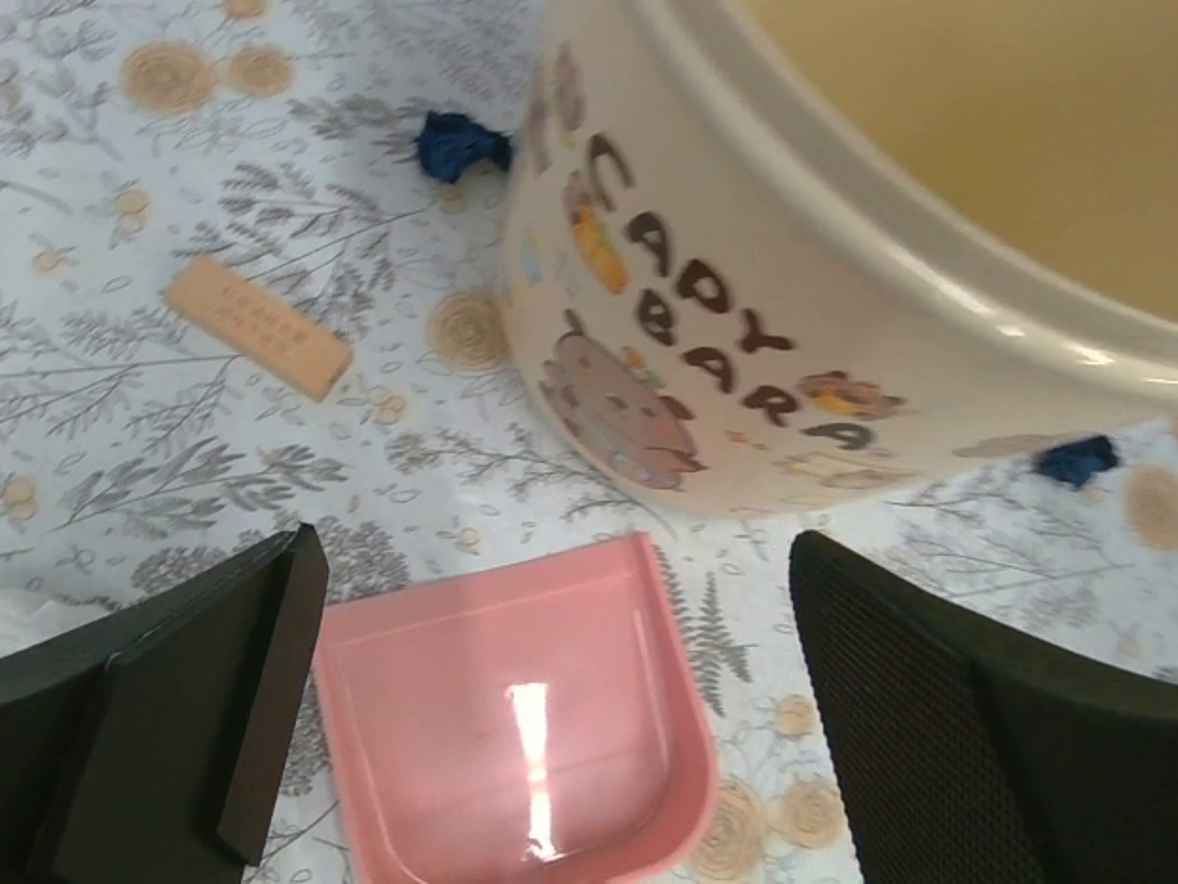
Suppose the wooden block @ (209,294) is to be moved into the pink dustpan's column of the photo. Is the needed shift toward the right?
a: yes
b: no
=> a: yes
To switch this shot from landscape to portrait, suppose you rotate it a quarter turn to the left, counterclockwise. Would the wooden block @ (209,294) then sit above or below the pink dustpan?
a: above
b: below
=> b: below
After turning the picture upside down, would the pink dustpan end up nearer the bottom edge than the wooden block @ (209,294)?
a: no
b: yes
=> a: no
